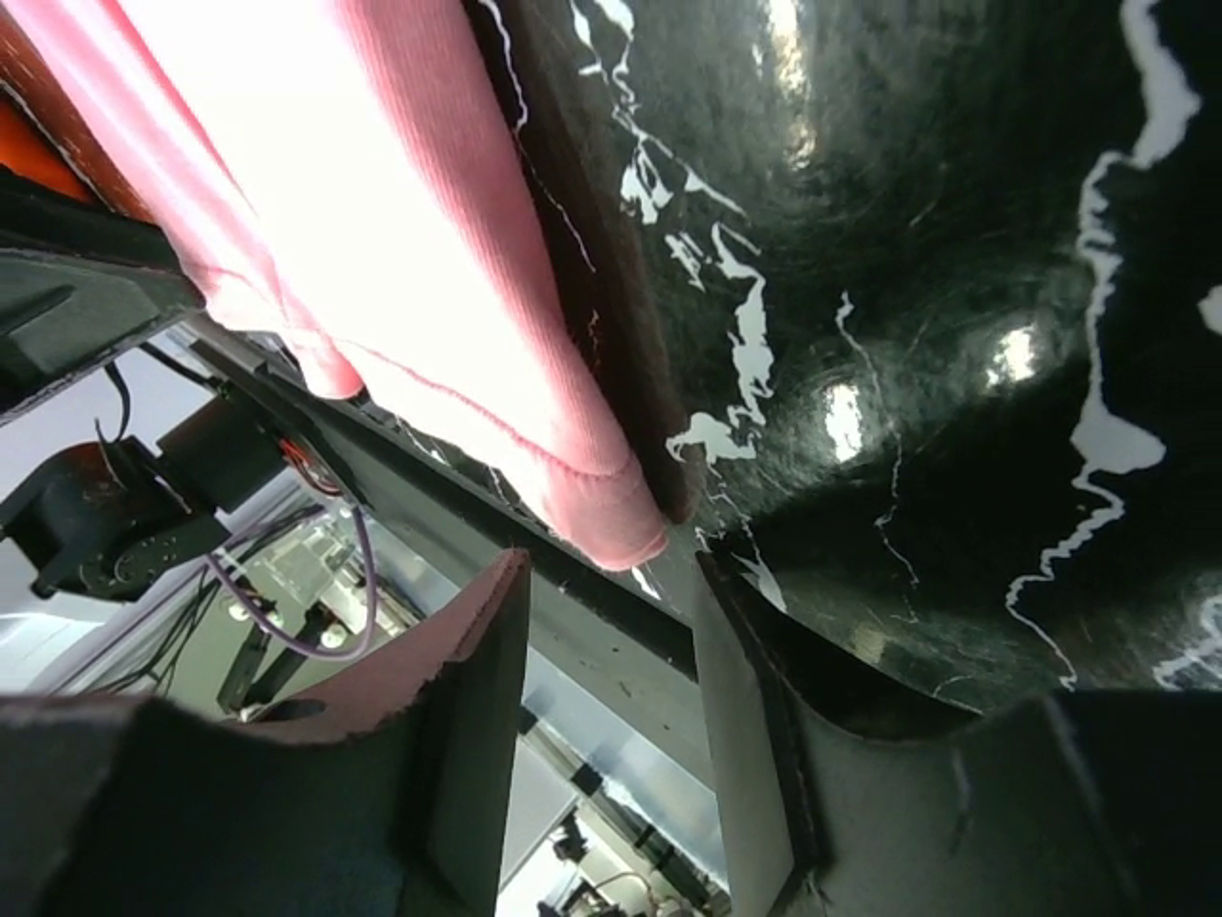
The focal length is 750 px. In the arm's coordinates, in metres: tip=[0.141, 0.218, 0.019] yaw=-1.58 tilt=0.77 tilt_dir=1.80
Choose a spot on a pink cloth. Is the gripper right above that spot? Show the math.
Pink cloth: pixel (319, 153)
Going straight down, the gripper lands at: (610, 563)
Gap right in the picture ≈ -0.059 m
Gap up in the picture ≈ 0.065 m
Picture right, in the arm's axes = (cos(yaw), sin(yaw)) = (cos(-1.58), sin(-1.58)) = (-0.009, -1.000)
Picture up, in the arm's axes = (-sin(yaw), cos(yaw)) = (1.000, -0.009)
Move = gap right × picture right + gap up × picture up = -0.059 × (-0.009, -1.000) + 0.065 × (1.000, -0.009) = (0.066, 0.058) m
New position = tip + move = (0.141, 0.218) + (0.066, 0.058) = (0.207, 0.276) m
Distance to move = √(0.066² + 0.058²) = 0.088 m
Lined up (within 0.02 m)? 0.088 ≥ 0.02, so no
